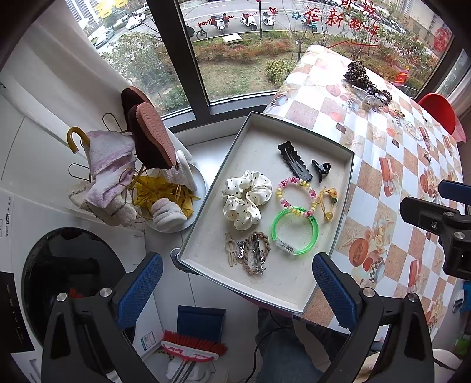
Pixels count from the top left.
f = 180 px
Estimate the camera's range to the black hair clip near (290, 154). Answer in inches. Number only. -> 12.3
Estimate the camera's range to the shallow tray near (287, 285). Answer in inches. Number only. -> 10.5
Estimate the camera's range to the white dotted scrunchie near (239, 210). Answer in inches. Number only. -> 9.5
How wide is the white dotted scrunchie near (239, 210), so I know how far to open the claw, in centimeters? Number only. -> 6.2
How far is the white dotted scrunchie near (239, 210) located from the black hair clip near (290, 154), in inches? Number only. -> 5.9
